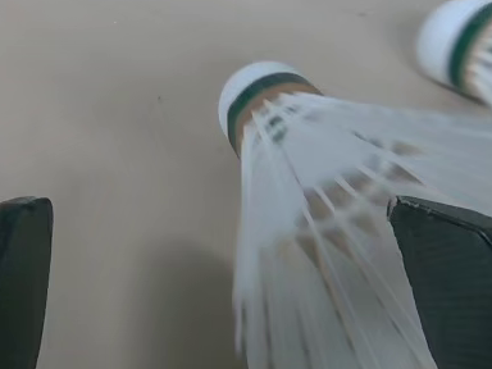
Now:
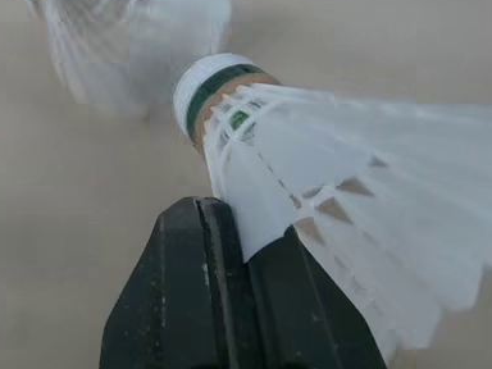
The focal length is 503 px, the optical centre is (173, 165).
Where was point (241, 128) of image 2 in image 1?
moved
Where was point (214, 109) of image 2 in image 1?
moved
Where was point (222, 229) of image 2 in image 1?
on the gripper
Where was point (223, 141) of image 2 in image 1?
moved
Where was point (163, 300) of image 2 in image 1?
on the gripper
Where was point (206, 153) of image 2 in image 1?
moved
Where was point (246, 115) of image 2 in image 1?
moved
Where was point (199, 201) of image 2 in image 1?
on the gripper
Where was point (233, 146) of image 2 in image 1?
moved
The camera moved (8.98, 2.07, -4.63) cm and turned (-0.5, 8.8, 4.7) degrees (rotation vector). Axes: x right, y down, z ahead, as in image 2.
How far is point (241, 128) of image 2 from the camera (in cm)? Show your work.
Match in image 1: it moved, so can't triangulate
Estimated depth ≈ 9.8 cm
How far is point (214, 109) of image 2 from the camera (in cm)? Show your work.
Match in image 1: it moved, so can't triangulate
Estimated depth ≈ 10.6 cm
